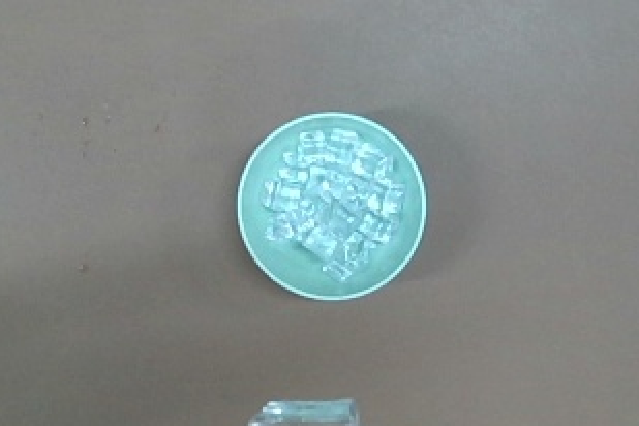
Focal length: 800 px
width of the pale green bowl ... 0.14 m
